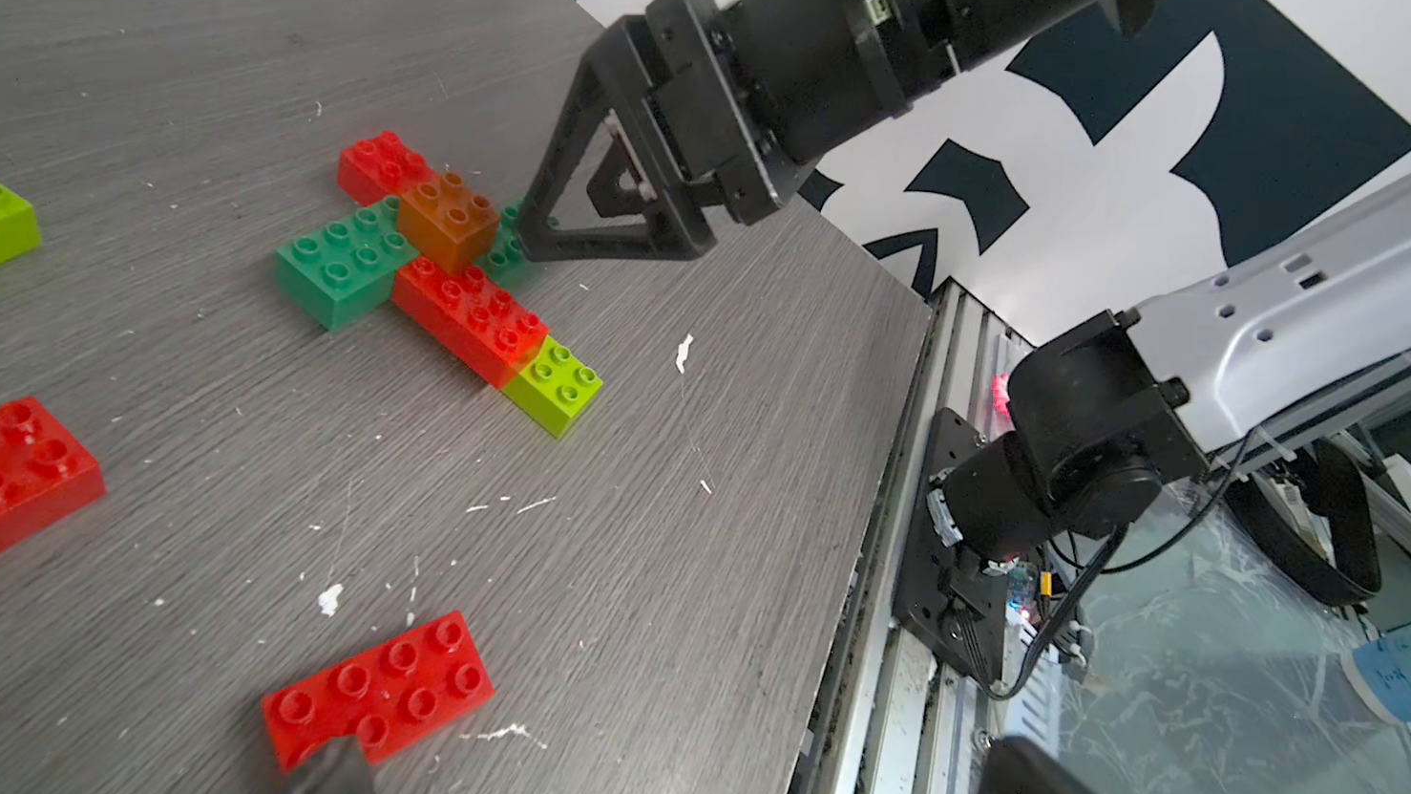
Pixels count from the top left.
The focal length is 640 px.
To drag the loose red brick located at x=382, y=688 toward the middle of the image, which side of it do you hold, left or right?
right

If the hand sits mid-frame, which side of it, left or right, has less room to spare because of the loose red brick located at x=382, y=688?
left

